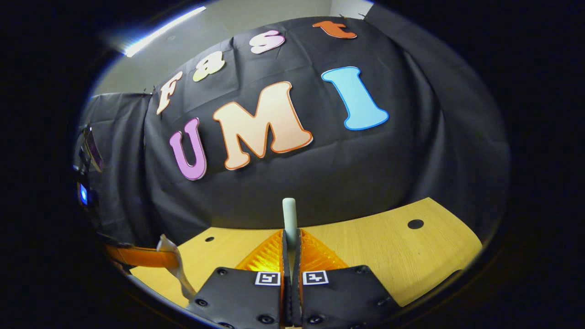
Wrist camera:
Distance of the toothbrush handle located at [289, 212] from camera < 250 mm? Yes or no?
yes
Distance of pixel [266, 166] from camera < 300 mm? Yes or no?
no
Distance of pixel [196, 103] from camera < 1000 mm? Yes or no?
yes
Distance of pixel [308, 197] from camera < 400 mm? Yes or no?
no
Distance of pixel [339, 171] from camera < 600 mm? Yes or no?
yes
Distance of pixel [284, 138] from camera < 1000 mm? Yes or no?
yes
